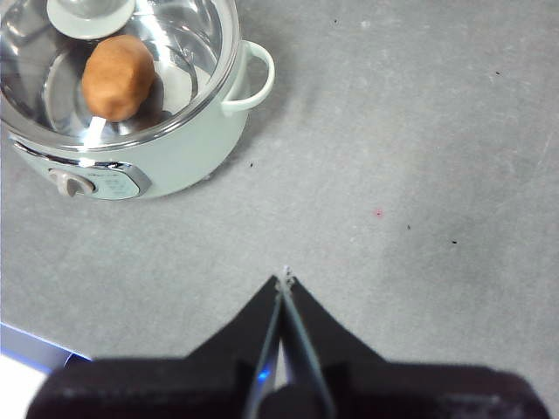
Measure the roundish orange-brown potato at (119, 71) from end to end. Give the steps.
Real size: about 8.7 cm
Edge pixels: (104, 117), (131, 36)
Size in the image = sqrt((131 - 104)^2 + (117 - 36)^2) = 85 px
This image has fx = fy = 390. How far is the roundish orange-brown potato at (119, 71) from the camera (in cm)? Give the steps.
Depth = focal length * real size / size in the image = 390 * 8.7 / 85 = 39.9 cm
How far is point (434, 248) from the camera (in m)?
0.449
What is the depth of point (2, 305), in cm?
40.8
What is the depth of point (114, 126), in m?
0.405
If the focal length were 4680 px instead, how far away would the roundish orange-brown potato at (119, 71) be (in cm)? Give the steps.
Depth = focal length * real size / size in the image = 4680 * 8.7 / 85 = 479.0 cm
